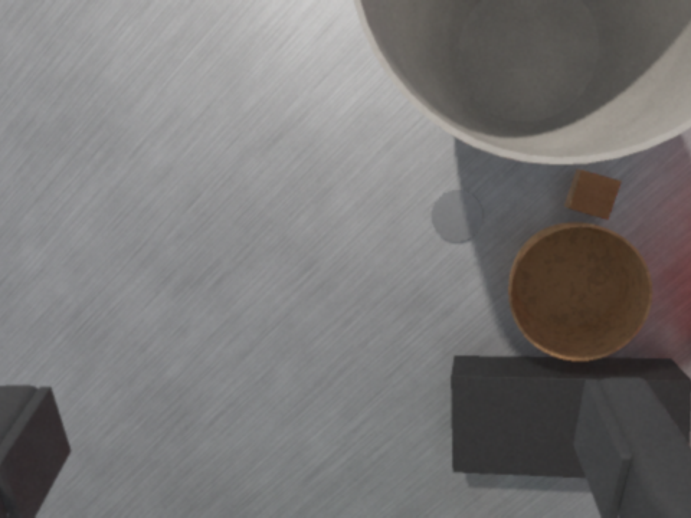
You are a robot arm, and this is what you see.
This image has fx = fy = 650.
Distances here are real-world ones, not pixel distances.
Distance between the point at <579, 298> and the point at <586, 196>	5.0 centimeters
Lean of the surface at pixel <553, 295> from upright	90°
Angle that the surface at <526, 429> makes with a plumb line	90°
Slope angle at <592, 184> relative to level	0°
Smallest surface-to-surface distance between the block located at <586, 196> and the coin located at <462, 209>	3.6 centimeters
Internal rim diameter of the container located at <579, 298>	5.3 centimeters
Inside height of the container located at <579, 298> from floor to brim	3.8 centimeters
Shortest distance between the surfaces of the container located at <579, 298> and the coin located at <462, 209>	2.1 centimeters
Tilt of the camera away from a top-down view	15°
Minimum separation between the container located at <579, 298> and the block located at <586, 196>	0.4 centimeters
